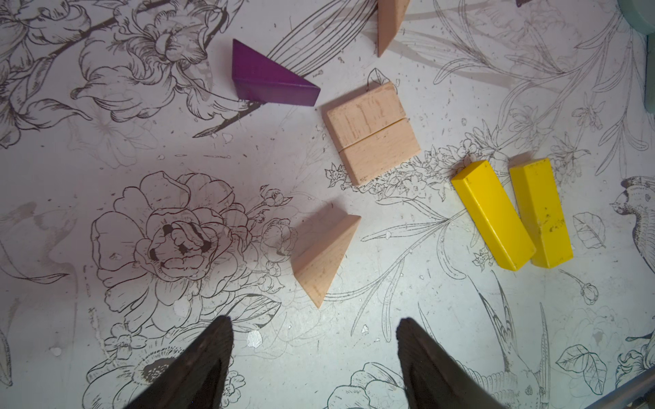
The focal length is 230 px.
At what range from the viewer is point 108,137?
160 millimetres

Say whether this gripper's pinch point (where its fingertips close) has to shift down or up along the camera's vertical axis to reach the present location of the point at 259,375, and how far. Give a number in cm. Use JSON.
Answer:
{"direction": "down", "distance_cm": 7.4}

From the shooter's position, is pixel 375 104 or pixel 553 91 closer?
pixel 375 104

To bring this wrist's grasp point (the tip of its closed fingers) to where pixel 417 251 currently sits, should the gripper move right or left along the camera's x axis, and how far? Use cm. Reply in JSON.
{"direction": "right", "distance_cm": 8.7}

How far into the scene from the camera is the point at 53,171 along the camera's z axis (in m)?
0.154

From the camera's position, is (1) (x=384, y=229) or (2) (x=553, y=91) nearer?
(1) (x=384, y=229)

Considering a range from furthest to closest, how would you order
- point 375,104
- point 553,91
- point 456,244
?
point 553,91 > point 456,244 > point 375,104

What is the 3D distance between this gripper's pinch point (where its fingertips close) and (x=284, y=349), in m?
0.104

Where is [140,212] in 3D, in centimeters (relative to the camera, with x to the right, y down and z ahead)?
(-12.4, 0.8, 16.2)

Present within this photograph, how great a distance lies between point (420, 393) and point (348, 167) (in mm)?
135

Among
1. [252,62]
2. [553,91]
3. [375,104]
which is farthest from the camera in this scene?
[553,91]

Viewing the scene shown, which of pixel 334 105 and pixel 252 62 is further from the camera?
pixel 334 105

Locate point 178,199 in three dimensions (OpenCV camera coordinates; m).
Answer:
(-0.100, -0.001, 0.167)

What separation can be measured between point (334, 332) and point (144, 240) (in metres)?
0.155

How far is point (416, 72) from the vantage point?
0.203 meters

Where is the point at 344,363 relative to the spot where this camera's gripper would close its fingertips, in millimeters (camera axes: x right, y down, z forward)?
(22, 73, 91)

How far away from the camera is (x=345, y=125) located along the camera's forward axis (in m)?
0.175

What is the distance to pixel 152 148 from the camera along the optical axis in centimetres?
16.5

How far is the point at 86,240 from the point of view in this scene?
156 mm

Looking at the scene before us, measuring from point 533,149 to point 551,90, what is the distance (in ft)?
0.201

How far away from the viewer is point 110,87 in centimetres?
16.1

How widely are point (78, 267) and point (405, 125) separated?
0.831 ft

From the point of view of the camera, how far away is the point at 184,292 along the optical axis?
0.545 feet

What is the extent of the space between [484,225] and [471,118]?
0.093m

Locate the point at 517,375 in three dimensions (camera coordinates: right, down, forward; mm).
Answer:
(189, 153, 215)

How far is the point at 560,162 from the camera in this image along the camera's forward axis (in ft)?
0.756

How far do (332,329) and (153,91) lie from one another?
21.5 centimetres
